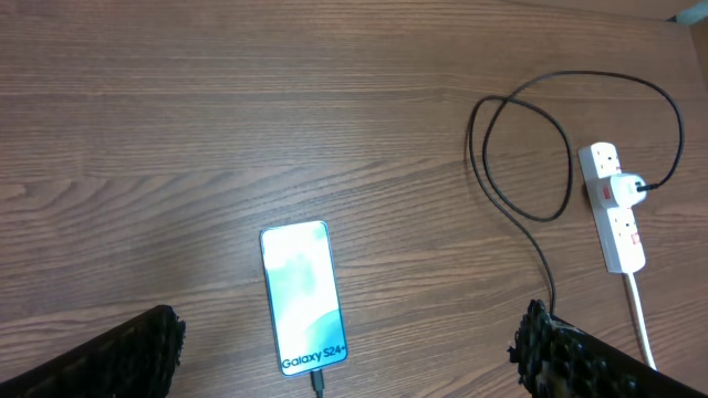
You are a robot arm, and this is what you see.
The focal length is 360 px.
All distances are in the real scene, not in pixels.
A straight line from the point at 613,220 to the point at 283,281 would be 51.7 cm long.
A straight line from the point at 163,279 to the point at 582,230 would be 59.7 cm long.
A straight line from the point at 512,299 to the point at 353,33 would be 42.9 cm long.
